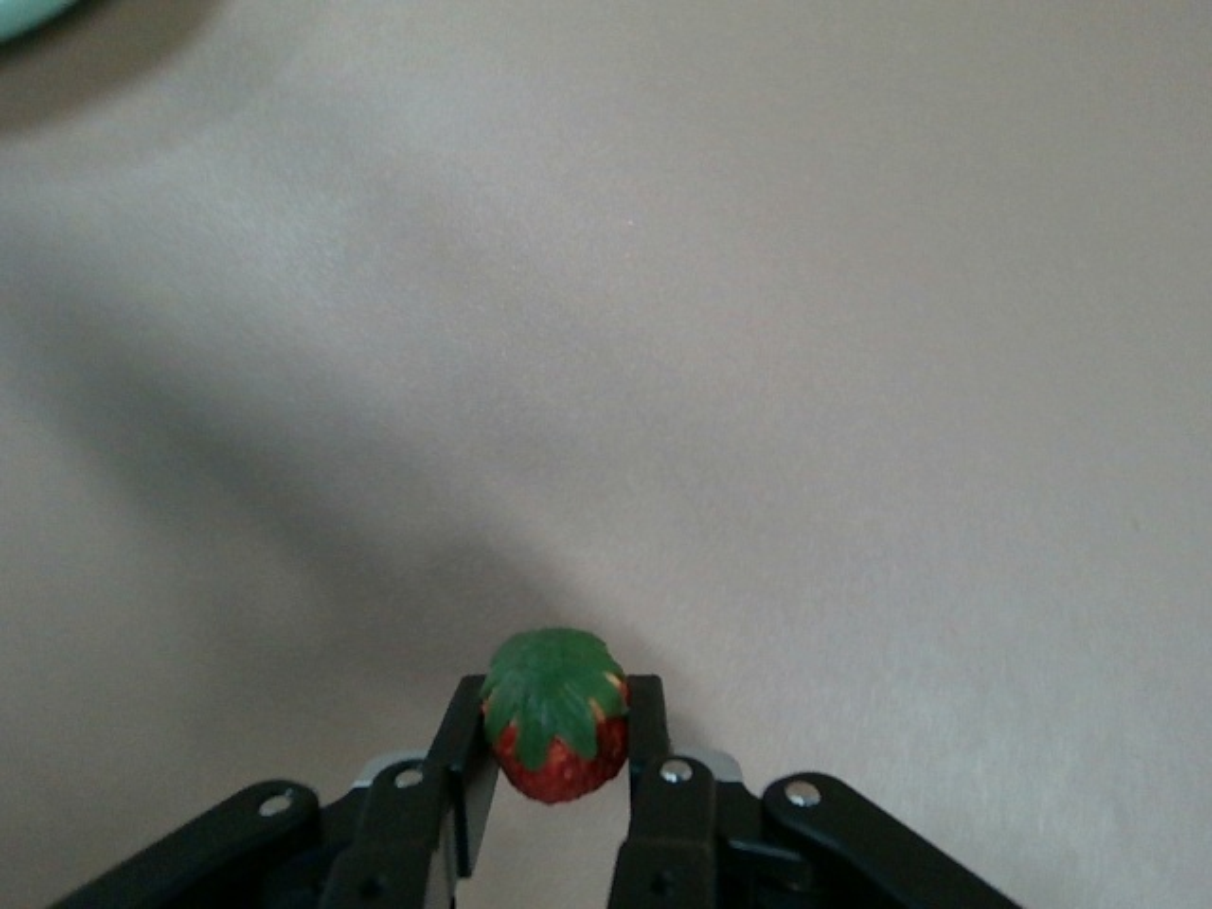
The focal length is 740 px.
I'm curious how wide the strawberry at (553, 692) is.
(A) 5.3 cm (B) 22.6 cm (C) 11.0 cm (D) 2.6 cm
D

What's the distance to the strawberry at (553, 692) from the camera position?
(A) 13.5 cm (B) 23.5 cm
A

